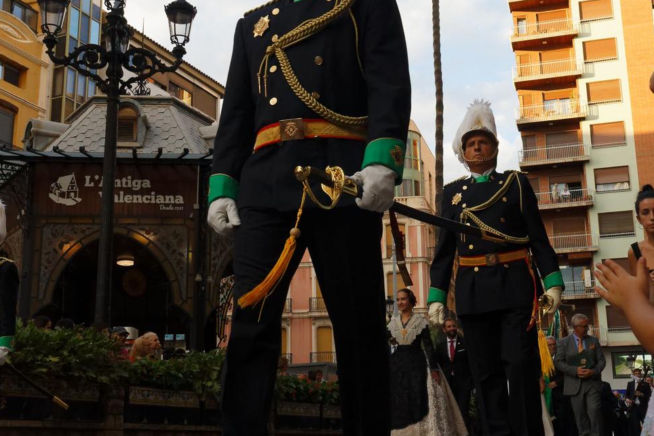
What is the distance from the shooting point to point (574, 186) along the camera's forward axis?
50186 millimetres

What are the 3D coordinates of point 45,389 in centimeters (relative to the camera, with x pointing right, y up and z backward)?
(-267, -163, -891)

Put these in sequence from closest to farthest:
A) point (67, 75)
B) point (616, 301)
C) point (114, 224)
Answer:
1. point (616, 301)
2. point (114, 224)
3. point (67, 75)

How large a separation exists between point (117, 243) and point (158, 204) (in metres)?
3.00

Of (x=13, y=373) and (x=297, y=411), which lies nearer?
(x=13, y=373)

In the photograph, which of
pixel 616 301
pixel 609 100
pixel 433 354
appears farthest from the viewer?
pixel 609 100

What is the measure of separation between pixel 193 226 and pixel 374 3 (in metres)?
12.7

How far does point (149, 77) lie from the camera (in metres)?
11.9

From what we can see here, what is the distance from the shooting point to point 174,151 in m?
16.3

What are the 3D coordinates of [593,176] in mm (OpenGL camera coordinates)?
(14216, 2183, -49392)

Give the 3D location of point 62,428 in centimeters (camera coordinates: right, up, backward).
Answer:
(-258, -205, -914)

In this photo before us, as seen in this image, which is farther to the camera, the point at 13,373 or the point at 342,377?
the point at 13,373

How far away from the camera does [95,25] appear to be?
41820mm

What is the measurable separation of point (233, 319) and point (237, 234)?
15.0 inches

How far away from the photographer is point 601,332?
152 feet

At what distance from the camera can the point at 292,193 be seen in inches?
133

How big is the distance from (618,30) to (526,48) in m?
5.07

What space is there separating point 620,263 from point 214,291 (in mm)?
14719

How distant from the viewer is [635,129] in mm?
48602

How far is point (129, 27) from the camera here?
11194 mm

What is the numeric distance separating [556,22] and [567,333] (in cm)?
4001

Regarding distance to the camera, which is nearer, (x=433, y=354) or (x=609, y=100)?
(x=433, y=354)

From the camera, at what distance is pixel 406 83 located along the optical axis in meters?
3.57
